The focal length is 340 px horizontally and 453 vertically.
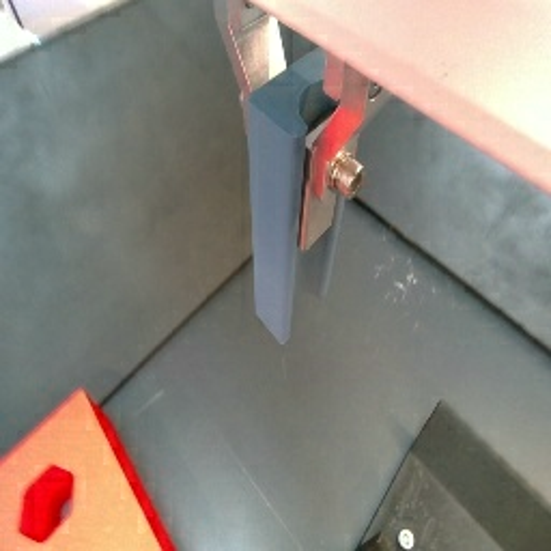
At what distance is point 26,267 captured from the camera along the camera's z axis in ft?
0.86

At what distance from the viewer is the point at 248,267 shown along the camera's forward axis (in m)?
0.37

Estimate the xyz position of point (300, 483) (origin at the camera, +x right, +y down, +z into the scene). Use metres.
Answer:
(0.025, 0.124, 0.269)

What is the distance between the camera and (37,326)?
268mm

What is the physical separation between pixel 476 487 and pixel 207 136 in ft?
1.05

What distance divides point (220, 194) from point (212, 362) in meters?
0.13

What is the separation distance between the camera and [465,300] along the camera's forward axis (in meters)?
0.34

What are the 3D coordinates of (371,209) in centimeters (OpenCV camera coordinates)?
(11.9, -6.0, 39.3)

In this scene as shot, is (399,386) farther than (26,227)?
Yes

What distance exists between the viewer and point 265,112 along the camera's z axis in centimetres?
11.7

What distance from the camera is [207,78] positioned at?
13.10 inches

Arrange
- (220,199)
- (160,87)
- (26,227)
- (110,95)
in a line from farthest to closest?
(220,199) → (160,87) → (110,95) → (26,227)

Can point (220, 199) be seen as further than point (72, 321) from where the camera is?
Yes

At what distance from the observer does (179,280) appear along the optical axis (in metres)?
0.33

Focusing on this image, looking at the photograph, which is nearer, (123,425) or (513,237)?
(123,425)

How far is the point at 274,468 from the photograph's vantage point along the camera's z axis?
275 mm

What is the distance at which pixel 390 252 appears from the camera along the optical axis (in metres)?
0.37

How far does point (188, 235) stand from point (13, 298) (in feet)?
0.47

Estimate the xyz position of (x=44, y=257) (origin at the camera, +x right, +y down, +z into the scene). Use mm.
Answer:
(-180, -12, 268)

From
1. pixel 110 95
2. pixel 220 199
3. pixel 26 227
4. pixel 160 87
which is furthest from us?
pixel 220 199

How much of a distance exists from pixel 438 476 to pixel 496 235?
18.5 cm

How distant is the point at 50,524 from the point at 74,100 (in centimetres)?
24.3

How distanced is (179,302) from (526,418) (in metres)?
0.32
